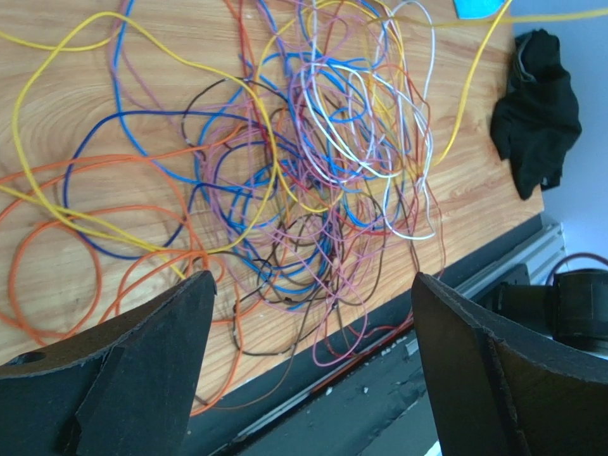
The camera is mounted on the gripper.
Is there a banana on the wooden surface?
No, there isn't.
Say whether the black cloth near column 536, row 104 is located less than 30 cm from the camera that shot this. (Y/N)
N
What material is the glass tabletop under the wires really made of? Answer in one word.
Wood
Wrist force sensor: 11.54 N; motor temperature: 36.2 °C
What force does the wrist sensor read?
The wrist force sensor reads 11.54 N.
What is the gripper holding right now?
The gripper doesn't appear to be holding anything.
